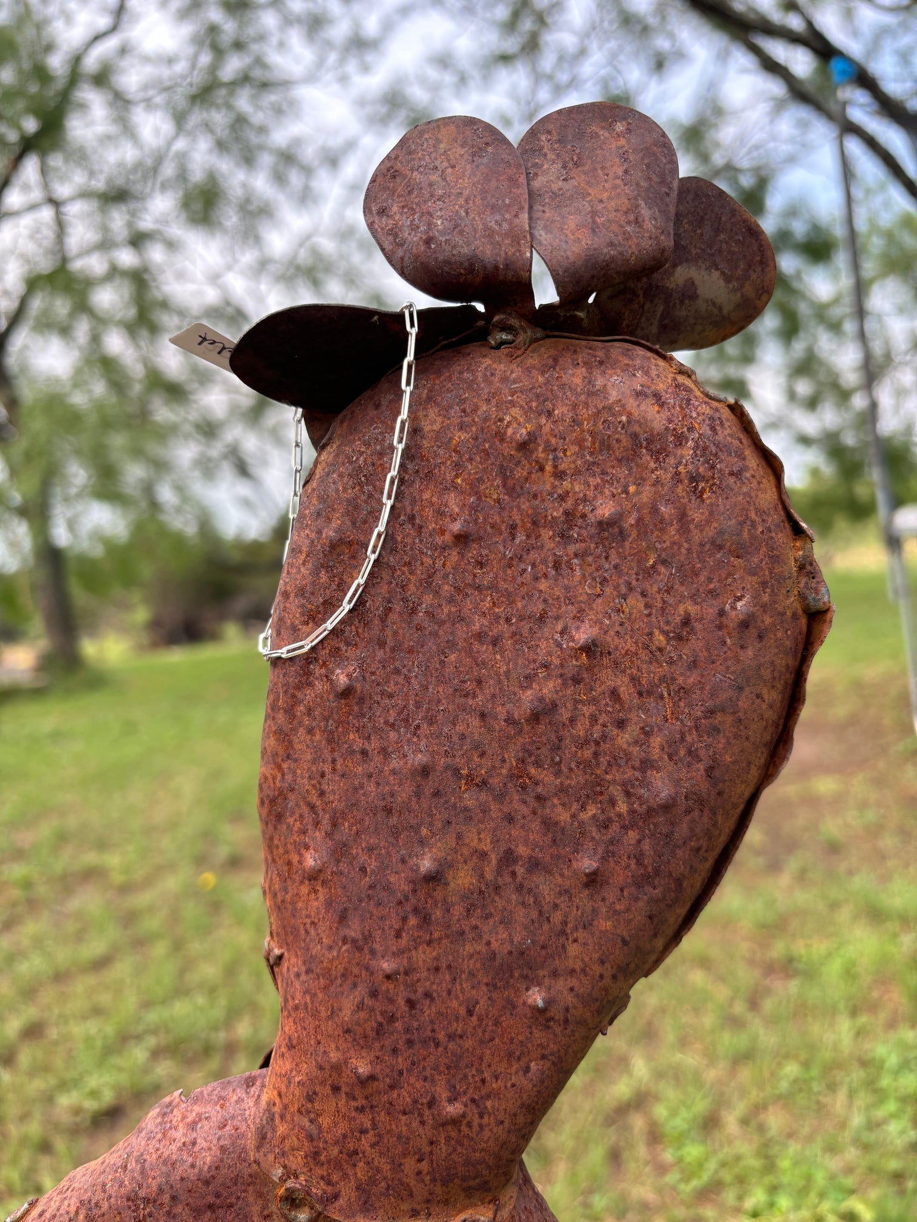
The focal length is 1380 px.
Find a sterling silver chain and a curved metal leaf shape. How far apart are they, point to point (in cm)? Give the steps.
Sterling silver chain: pixel (383, 517), depth ≈ 48.0 cm
Curved metal leaf shape: pixel (338, 352), depth ≈ 50.0 cm
Offset across the image ≈ 6.3 cm
Depth offset = 50.0 - 48.0 = 2.0 cm
Distance = √(offset across the image² + depth offset²) = √(6.3² + 2.0²) = 6.6 cm
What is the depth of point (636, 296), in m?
0.514
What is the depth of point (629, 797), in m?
0.464
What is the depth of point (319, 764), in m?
0.487
